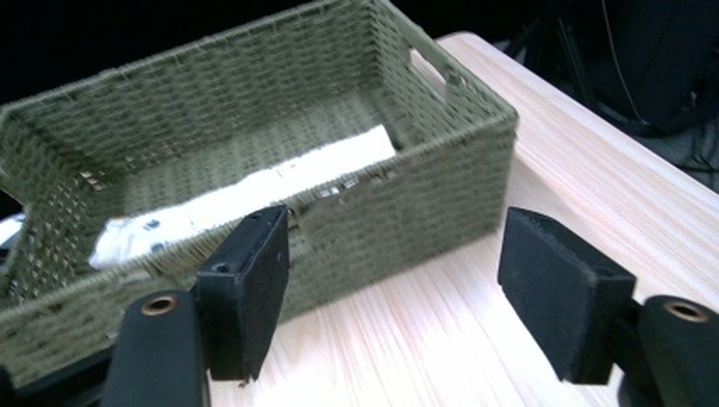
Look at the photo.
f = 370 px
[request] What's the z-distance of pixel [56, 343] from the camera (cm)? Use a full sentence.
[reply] The z-distance from the camera to pixel [56, 343] is 21.7 centimeters.
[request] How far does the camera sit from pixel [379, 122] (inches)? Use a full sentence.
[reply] The distance between the lens and pixel [379, 122] is 16.8 inches.
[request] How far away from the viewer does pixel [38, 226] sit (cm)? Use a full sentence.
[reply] From the viewpoint of this photo, pixel [38, 226] is 32.3 centimeters away.
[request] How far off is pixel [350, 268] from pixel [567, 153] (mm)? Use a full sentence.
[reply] Pixel [567, 153] and pixel [350, 268] are 249 millimeters apart.
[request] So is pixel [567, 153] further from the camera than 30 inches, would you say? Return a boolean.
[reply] False
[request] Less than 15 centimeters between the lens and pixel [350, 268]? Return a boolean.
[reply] False
